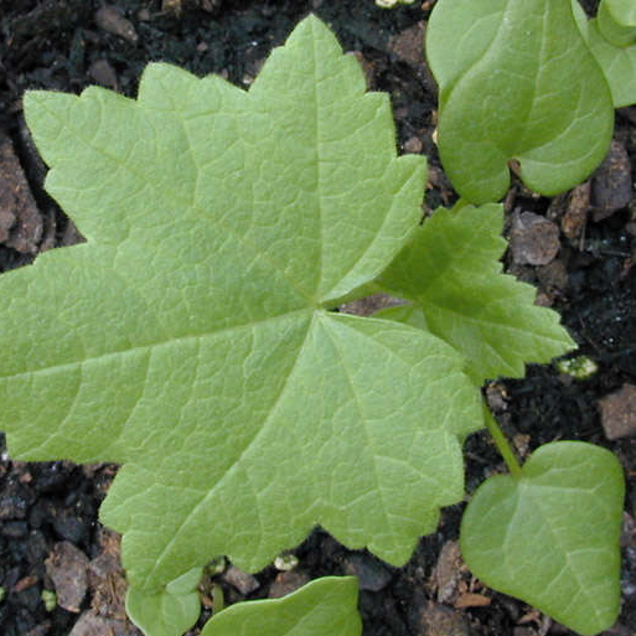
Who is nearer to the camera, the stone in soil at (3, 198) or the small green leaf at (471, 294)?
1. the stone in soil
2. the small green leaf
2

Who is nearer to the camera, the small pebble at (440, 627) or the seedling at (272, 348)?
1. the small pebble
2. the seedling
2

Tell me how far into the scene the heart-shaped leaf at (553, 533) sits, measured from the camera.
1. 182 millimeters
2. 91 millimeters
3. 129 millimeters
3

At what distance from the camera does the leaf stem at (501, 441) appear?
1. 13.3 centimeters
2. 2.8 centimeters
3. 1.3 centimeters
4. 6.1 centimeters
1

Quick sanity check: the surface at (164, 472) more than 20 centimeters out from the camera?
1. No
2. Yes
1

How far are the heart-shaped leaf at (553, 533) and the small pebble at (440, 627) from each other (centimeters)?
2.3 centimeters.

